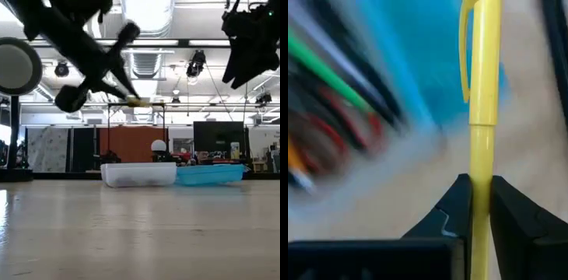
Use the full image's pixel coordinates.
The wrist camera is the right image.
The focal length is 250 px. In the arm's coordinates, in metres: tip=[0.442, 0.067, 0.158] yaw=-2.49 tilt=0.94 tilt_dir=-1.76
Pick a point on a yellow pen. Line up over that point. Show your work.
Yellow pen: pixel (484, 93)
Going straight down, the gripper lands at: (345, 192)
Offset right in the image ≈ -0.007 m, after correcting for the viewing angle (in raw pixels, the point is right of the landing spot)
Offset up in the image ≈ 0.038 m
Image right, in the arm's axes = (cos(yaw), sin(yaw)) = (cos(-2.49), sin(-2.49)) = (-0.795, -0.606)
Image up, in the arm's axes = (-sin(yaw), cos(yaw)) = (0.606, -0.795)
Move = offset right × image right + offset up × image up = -0.007 × (-0.795, -0.606) + 0.038 × (0.606, -0.795) = (0.029, -0.026) m
New position = tip + move = (0.442, 0.067) + (0.029, -0.026) = (0.471, 0.041) m
Distance to move = √(0.029² + (-0.026)²) = 0.039 m
Already lined up (within 0.02 m)? 0.039 ≥ 0.02, so no
